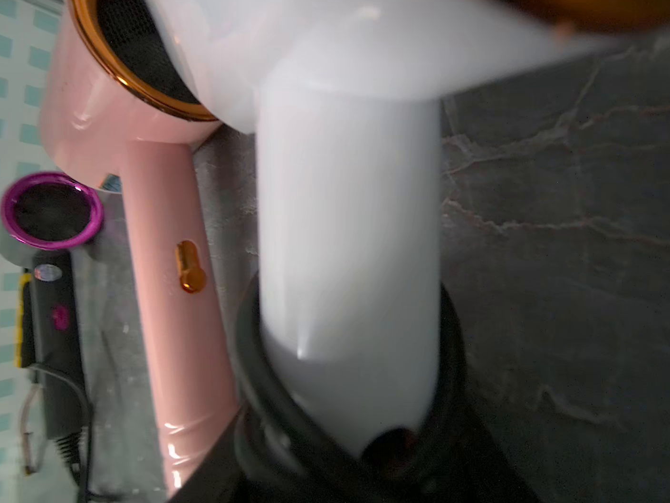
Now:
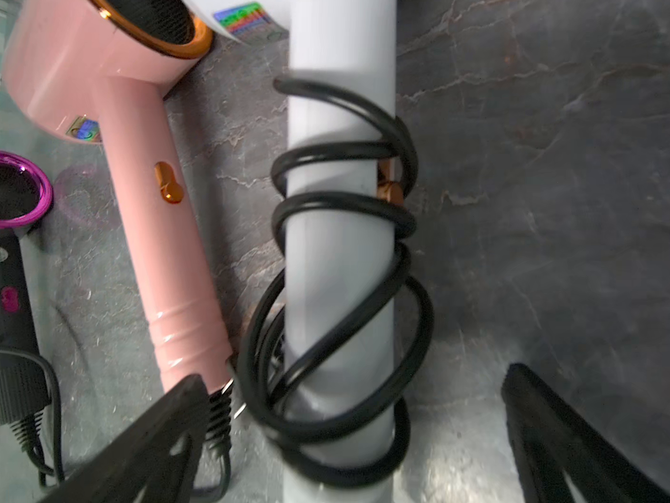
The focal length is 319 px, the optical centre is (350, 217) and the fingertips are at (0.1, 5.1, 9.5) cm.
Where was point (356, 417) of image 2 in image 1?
out of view
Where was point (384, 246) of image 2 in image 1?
out of view
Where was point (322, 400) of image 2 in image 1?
out of view
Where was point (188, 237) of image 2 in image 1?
[207, 334]
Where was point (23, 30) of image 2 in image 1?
[50, 85]
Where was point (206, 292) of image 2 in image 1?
[222, 401]
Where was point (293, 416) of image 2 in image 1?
out of view
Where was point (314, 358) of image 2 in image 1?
out of view
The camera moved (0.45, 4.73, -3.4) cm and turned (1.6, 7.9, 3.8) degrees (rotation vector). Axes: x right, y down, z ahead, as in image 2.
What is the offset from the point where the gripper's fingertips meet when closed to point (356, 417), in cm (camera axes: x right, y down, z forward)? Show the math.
Same point in image 1: out of view, so can't triangulate
Depth ≈ 8.0 cm
Right of the camera ≈ 0.1 cm
Down from the camera ≈ 4.7 cm
Offset = (right, down, depth) − fingertips = (0.1, 4.7, 8.0) − (0.1, 5.1, 9.5) = (0.0, -0.4, -1.5) cm
Would the fingertips close on that exact spot? maybe
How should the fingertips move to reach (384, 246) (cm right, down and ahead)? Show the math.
Same point in image 1: out of view, so can't triangulate
Depth ≈ 8.9 cm
Right of the camera = (x − centre x) × depth / focal length = (384 − 350) × 8.9 / 319 = 0.9 cm
Down from the camera = (y − centre y) × depth / focal length = (246 − 217) × 8.9 / 319 = 0.8 cm
Offset = (right, down, depth) − fingertips = (0.9, 0.8, 8.9) − (0.1, 5.1, 9.5) = (0.8, -4.3, -0.6) cm
Would the fingertips close on that exact spot? no
